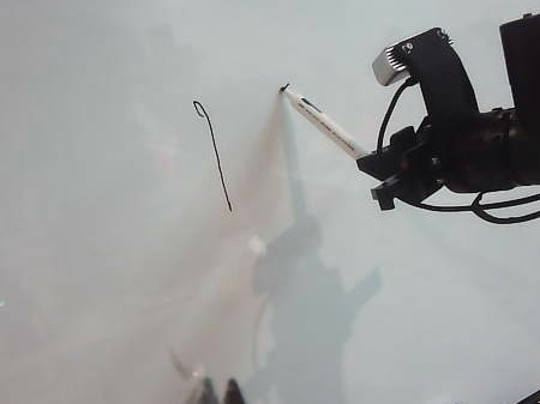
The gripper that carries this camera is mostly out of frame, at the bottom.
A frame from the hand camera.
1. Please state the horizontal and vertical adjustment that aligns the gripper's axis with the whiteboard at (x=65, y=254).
Move 17.9 cm to the left and 21.8 cm down.
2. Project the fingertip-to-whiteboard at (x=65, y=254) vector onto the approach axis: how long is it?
Close to 33.4 cm.
